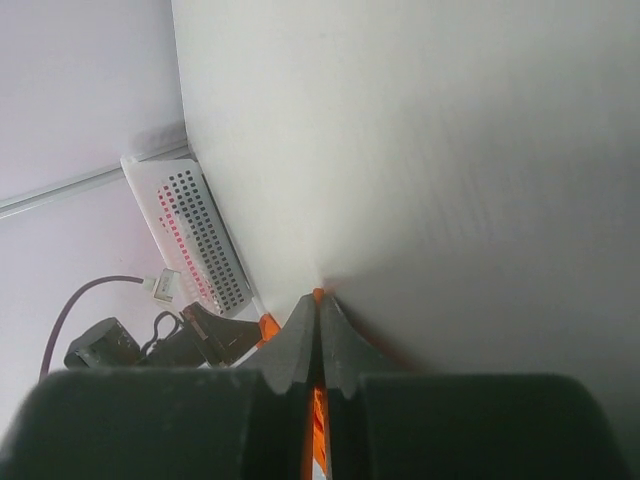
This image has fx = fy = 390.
[INFO] camera-to-point at 57,197 distance (millimeters): 772
[INFO] Euclidean distance the point at 136,289 to the point at 567,346 (millimeters): 910
[INFO] the point at 136,289 z distance from camera (millimeters): 854
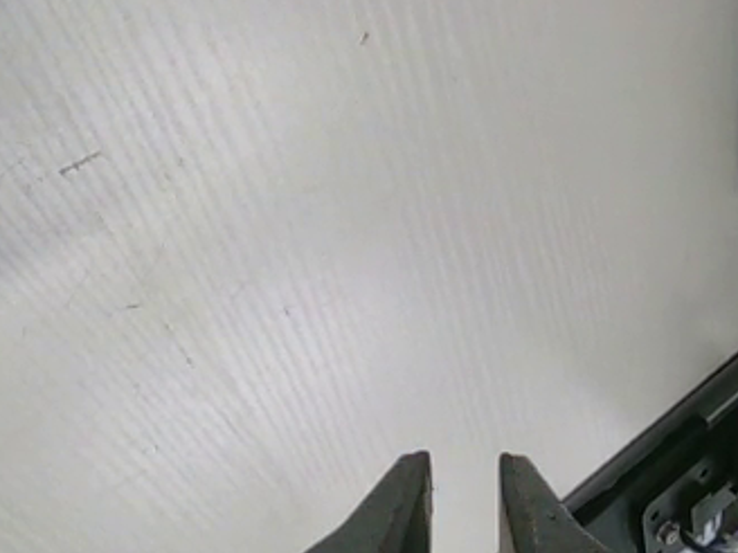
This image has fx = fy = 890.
[INFO] camera-to-point at 417,165 distance (millimeters): 288
[INFO] Euclidean distance the point at 419,495 to the point at 145,185 (millimeters): 150
[INFO] the point at 383,511 z distance from camera (millimeters): 110
